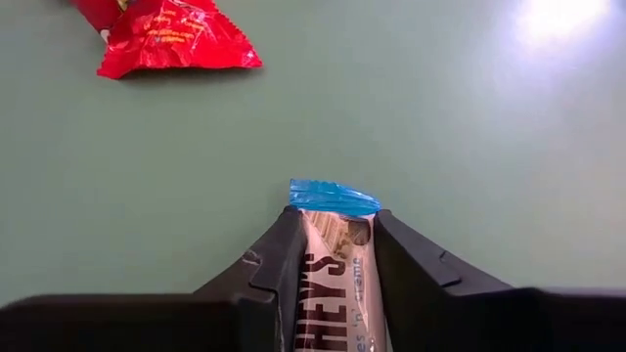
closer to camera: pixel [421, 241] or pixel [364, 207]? pixel [421, 241]
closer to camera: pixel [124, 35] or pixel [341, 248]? pixel [341, 248]
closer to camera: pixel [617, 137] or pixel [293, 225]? pixel [293, 225]
